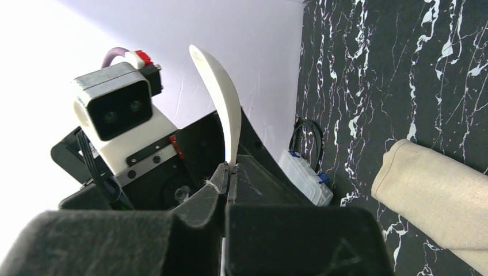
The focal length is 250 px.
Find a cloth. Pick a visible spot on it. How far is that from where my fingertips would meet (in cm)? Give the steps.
Where the fingertips would meet: pixel (231, 170), depth ≈ 14.9 cm
Cloth: pixel (427, 186), depth ≈ 29.3 cm
Ahead = object depth - fingertip depth = 29.3 - 14.9 = 14.4 cm
Right of the fingertips ≈ 22.6 cm
Down from the fingertips ≈ 3.7 cm
Total distance = √(ahead² + right² + down²) = √(14.4² + 22.6² + 3.7²) = 27.1 cm
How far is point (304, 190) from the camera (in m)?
0.526
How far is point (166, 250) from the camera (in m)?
0.033
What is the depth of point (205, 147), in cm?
19.9
